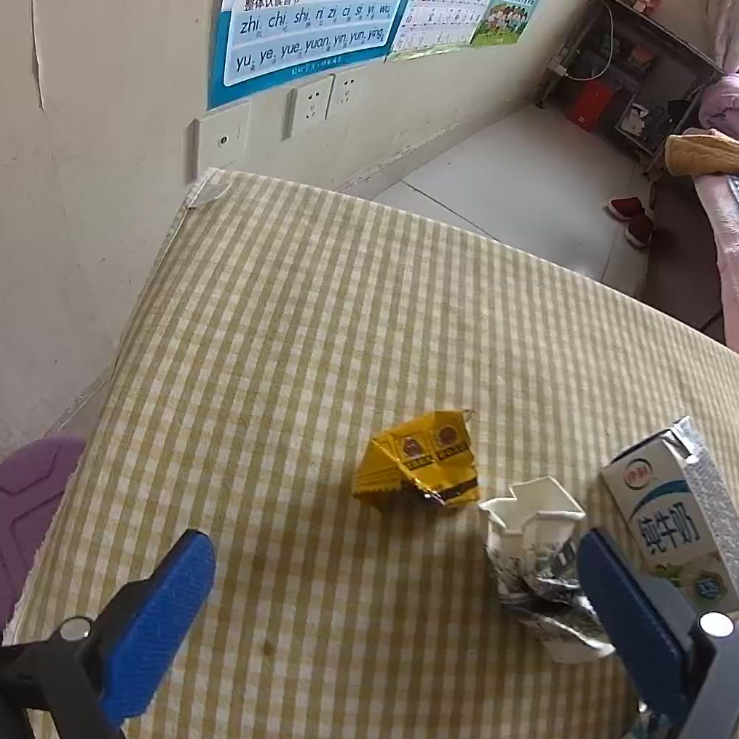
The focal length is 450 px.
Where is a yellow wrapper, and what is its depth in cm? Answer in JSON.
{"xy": [427, 453], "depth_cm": 18.5}
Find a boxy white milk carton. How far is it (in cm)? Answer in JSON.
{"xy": [665, 483], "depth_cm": 20.1}
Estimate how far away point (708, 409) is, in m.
0.304
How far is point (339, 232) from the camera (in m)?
0.268
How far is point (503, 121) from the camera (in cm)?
147.8
